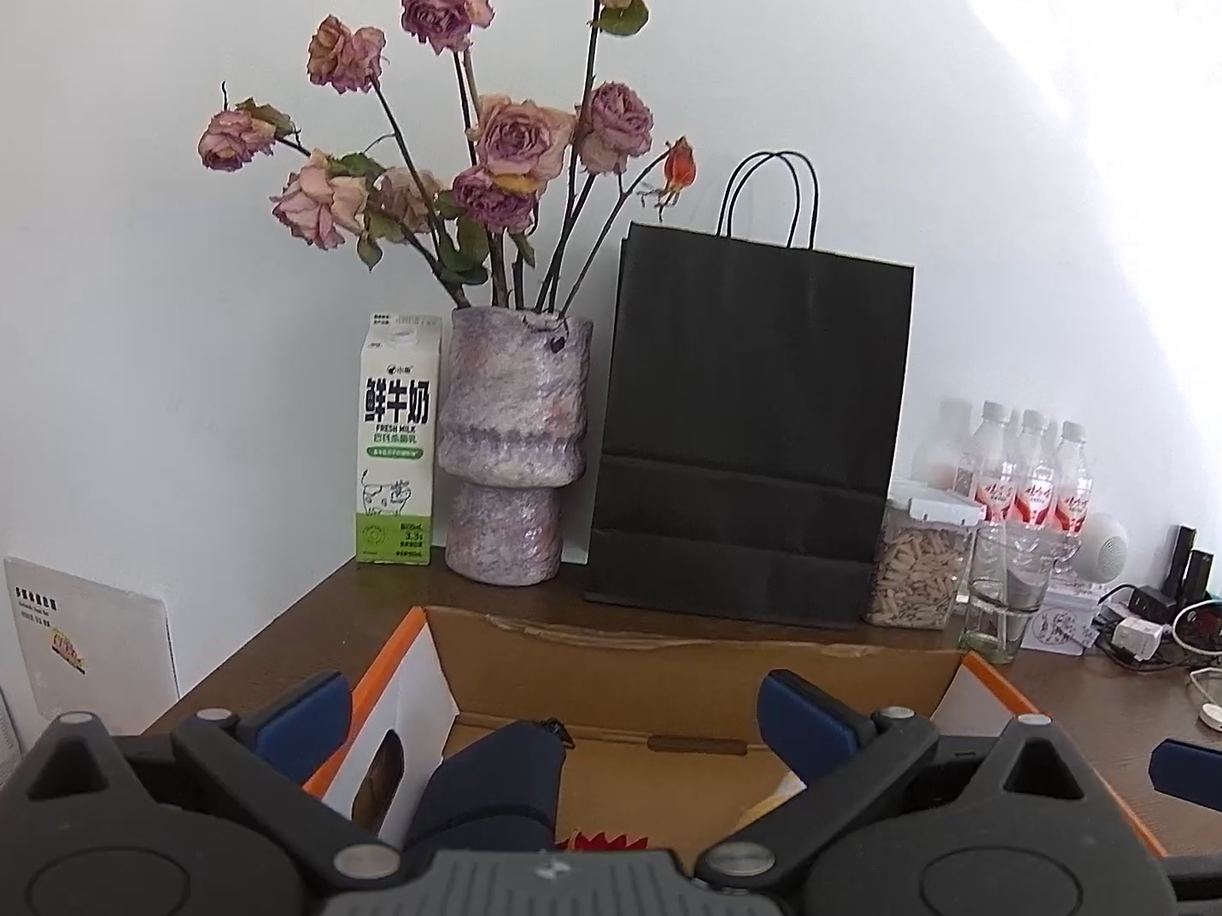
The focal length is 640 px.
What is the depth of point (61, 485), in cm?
74.1
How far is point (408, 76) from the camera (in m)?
0.56
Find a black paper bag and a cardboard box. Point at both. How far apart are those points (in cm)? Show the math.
Black paper bag: at (757, 361), depth ~ 49.8 cm
Cardboard box: at (401, 349), depth ~ 54.5 cm
Offset across the image ~ 30.5 cm
Depth offset = 54.5 - 49.8 = 4.7 cm
Total distance = sqrt(offset across the image**2 + depth offset**2) = sqrt(30.5**2 + 4.7**2) = 30.9 cm
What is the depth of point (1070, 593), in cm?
47.2
